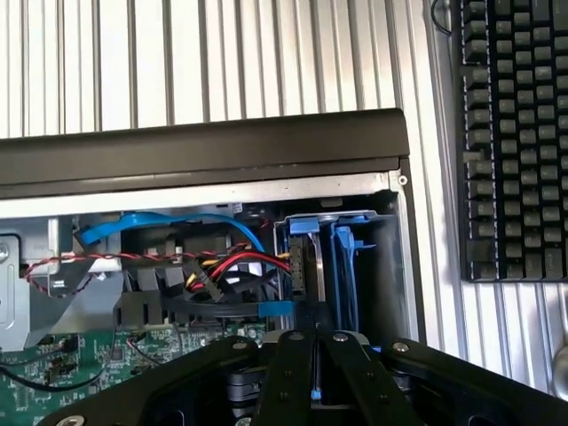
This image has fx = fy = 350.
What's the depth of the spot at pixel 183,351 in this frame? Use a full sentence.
The estimated depth of the spot at pixel 183,351 from the camera is 32.9cm.

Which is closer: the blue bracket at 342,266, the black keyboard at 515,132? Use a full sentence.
From the camera's viewpoint, the closer of the blue bracket at 342,266 and the black keyboard at 515,132 is the blue bracket.

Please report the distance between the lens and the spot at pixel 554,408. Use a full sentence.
From the lens, the spot at pixel 554,408 is about 7.4cm away.

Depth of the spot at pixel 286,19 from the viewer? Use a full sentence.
Relative to the camera, the spot at pixel 286,19 sits at a depth of 37.2cm.

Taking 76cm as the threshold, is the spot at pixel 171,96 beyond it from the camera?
No

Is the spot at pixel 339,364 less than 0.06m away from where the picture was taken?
No

